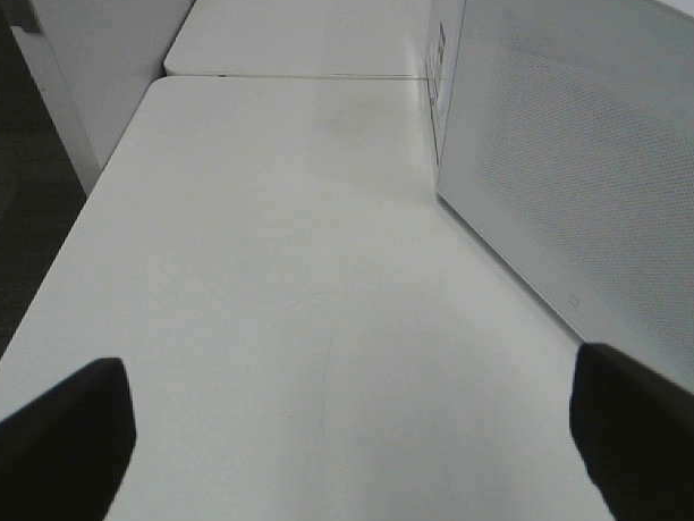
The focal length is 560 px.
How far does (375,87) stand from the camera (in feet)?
2.241

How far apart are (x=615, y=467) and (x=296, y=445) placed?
0.302 meters

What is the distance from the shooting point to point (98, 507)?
10.7 cm

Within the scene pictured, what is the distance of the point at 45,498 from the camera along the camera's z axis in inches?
3.58

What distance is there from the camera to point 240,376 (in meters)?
0.419

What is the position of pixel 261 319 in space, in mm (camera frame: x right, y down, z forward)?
(-69, 47, 453)

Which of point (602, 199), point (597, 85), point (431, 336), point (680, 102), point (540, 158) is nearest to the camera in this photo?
point (680, 102)

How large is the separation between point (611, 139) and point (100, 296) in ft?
1.314

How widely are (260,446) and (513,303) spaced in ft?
0.749

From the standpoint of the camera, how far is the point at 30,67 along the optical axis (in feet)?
1.613

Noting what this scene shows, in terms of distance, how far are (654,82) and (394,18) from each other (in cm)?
58.2

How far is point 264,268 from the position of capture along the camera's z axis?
489mm

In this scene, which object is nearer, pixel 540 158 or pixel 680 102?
pixel 680 102

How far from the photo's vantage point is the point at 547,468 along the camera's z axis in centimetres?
37.3

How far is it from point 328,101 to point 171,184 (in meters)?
0.216

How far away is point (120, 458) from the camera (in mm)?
116

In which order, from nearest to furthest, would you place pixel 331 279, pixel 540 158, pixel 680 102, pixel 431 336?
pixel 680 102 → pixel 540 158 → pixel 431 336 → pixel 331 279

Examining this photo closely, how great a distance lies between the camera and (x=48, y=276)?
1.595 feet

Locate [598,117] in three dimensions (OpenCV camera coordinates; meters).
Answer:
(0.150, -0.085, 0.334)

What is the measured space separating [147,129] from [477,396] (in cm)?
45.7

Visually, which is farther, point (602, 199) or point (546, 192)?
point (546, 192)

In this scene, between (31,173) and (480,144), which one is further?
(31,173)

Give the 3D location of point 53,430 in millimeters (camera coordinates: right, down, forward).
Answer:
(-48, 28, 93)
